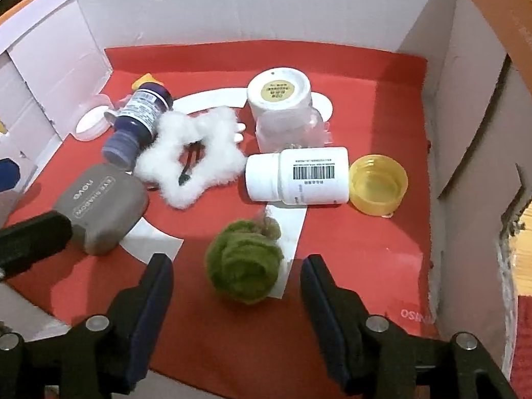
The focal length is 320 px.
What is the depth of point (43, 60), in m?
0.19
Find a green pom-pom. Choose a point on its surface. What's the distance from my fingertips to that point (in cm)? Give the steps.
Where the fingertips would meet: pixel (238, 268), depth: about 12.9 cm
Green pom-pom: pixel (242, 261), depth: about 11.3 cm
Forward = object depth - fingertip depth = 11.3 - 12.9 = -1.6 cm
Right of the fingertips: about 0.1 cm
Down from the fingertips: about -0.7 cm
Straight-line distance = sqrt(forward^2 + right^2 + down^2) = sqrt((-1.6)^2 + 0.1^2 + (-0.7)^2) = 1.7 cm
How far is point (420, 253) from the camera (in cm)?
12.4
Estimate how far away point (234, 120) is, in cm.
17.5
